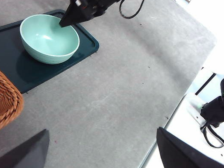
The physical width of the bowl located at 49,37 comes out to 12.2 centimeters.
